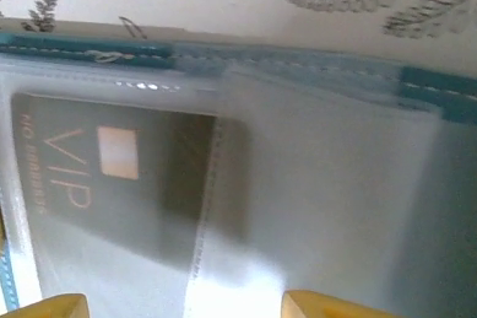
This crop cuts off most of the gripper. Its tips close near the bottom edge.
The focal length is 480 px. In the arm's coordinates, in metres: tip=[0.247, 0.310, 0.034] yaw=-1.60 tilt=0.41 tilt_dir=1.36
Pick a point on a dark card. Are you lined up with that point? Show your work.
Dark card: pixel (112, 173)
Spot straight below the gripper: (213, 266)
Gap right in the image ≈ -0.024 m
Gap up in the image ≈ 0.018 m
Image right, in the arm's axes = (cos(yaw), sin(yaw)) = (cos(-1.60), sin(-1.60)) = (-0.029, -1.000)
Image up, in the arm's axes = (-sin(yaw), cos(yaw)) = (1.000, -0.029)
Move = gap right × image right + gap up × image up = -0.024 × (-0.029, -1.000) + 0.018 × (1.000, -0.029) = (0.019, 0.023) m
Goal = tip + move = (0.247, 0.310) + (0.019, 0.023) = (0.266, 0.333) m
Distance to move = √(0.019² + 0.023²) = 0.030 m
Lined up (within 0.02 m)? 0.030 ≥ 0.02, so no
